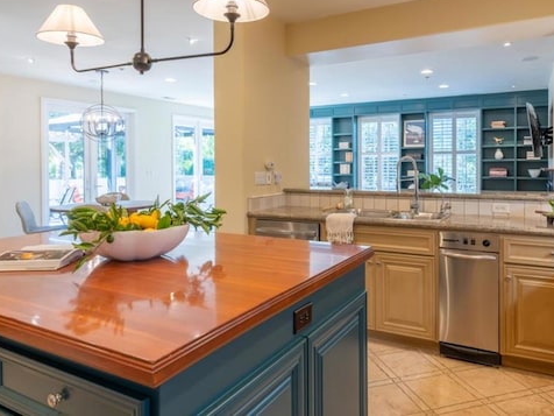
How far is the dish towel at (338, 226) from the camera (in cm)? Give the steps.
Edges: (325, 228), (353, 228)
True size ≈ 20.9 cm
Size in the image = 353 - 325 = 28 px
Focal length ≈ 420 px
Depth = focal length × true size / size in the image = 420 × 20.9 / 28 = 313.5 cm
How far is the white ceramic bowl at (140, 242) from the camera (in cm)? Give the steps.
Edges: (79, 238), (189, 229)
True size ≈ 39.6 cm
Size in the image = √((189 - 79)² + (238 - 229)²) = 110 px
Depth = focal length × true size / size in the image = 420 × 39.6 / 110 = 151.2 cm
